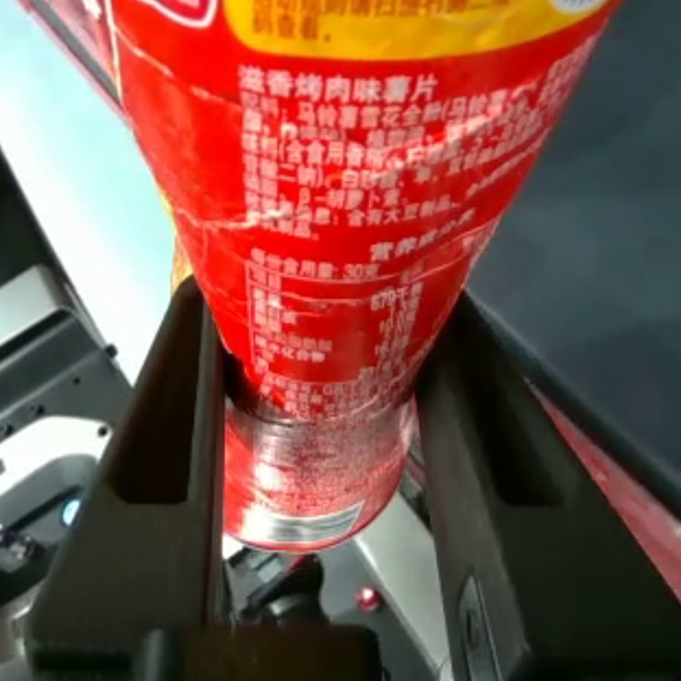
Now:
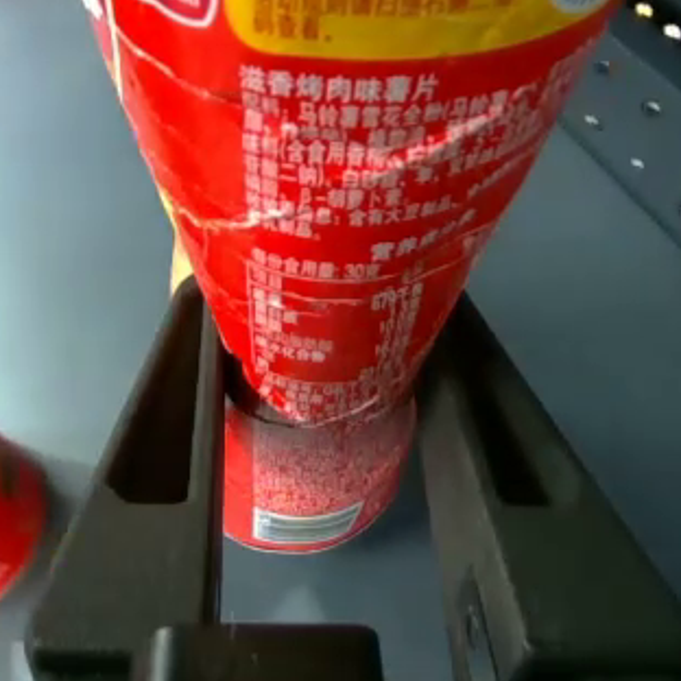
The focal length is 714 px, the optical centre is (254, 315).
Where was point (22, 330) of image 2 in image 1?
hidden
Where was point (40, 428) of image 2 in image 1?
hidden
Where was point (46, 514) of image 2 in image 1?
hidden
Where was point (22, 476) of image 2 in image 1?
hidden
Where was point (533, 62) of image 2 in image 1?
on the gripper
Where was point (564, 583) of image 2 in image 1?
on the gripper
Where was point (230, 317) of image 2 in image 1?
on the gripper
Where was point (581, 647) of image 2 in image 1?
on the gripper
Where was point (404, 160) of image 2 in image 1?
on the gripper
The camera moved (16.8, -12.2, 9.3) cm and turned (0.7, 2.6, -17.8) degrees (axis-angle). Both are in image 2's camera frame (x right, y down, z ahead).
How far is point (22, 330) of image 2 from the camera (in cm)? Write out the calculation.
In image 1: hidden, so can't triangulate
Depth by eye ~ 28.5 cm
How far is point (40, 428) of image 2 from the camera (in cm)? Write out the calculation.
In image 1: hidden, so can't triangulate
Depth by eye ~ 25.9 cm
